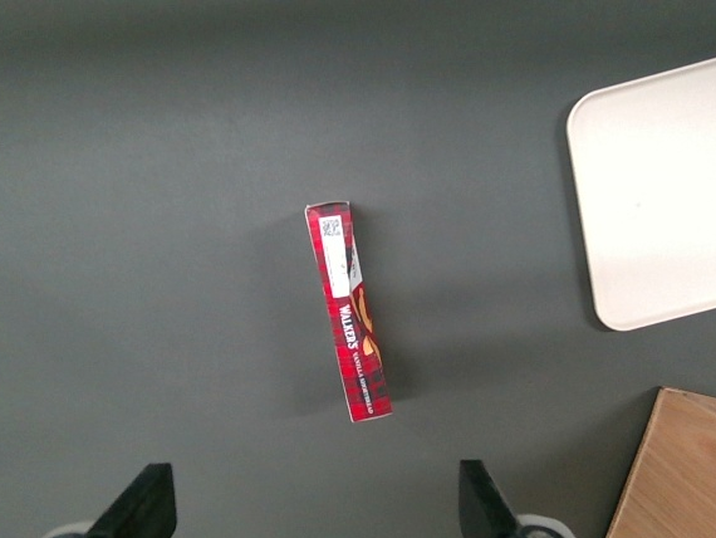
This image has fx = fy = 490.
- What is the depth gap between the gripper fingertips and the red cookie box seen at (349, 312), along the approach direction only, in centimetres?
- Looks like 29.3 cm.
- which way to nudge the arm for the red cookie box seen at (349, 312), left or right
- Right, that's it.
